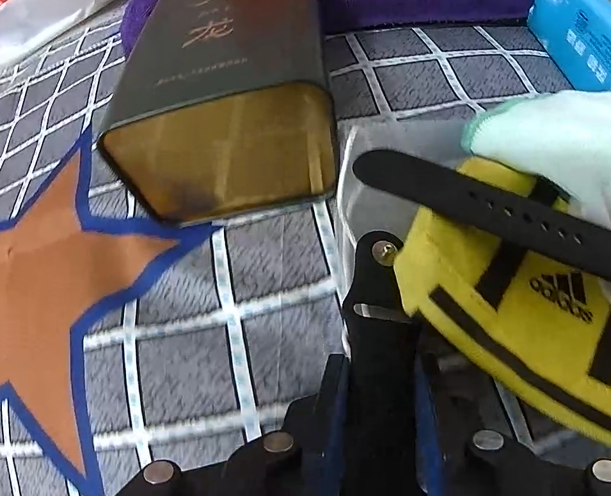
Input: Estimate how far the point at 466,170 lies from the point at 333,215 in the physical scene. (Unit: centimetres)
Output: 5.4 cm
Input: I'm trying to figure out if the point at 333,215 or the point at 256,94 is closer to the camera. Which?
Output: The point at 256,94
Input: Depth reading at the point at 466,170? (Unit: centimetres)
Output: 12.3 cm
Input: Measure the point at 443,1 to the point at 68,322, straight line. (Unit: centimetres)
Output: 25.7 cm
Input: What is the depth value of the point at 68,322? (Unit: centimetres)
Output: 14.8 cm
